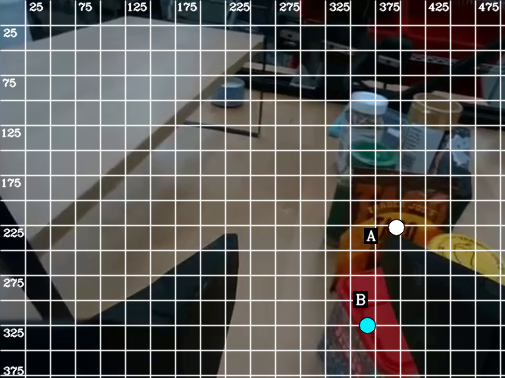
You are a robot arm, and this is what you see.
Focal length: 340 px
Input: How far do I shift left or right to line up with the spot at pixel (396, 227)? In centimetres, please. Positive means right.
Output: 8.0
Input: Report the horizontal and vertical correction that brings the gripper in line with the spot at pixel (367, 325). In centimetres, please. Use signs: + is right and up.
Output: (3.9, -8.2)
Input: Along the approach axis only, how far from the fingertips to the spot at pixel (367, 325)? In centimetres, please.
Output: 5.8
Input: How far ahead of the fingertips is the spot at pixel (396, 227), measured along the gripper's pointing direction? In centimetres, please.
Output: 14.2
